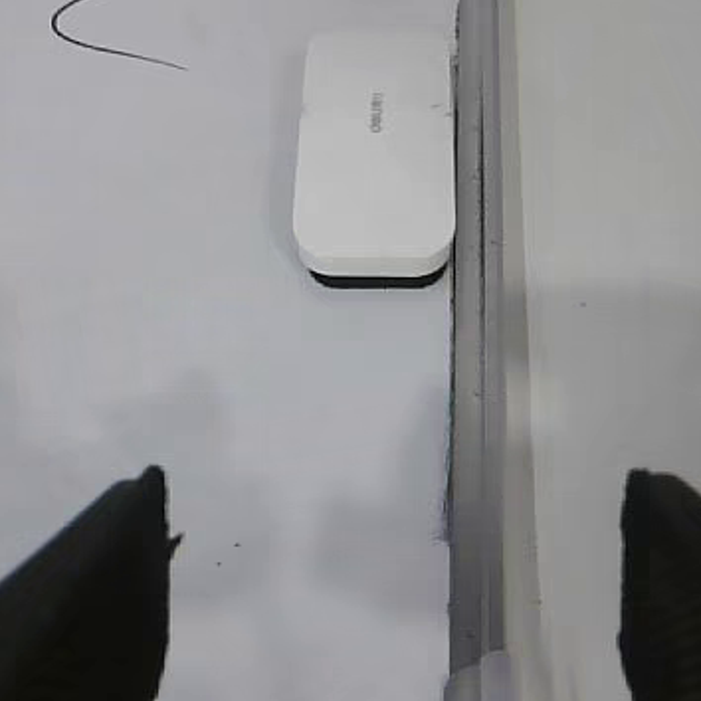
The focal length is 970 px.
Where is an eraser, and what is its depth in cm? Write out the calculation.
Pixel: (375, 149)
Opposite edges: (298, 157), (454, 157)
Size in pixels = 454 - 298 = 156 px
Physical size: about 6.5 cm
Depth = focal length * physical size / size in pixels = 970 * 6.5 / 156 = 40.4 cm
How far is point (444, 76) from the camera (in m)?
0.435
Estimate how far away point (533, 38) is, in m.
0.475
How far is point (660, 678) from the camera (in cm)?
10.5
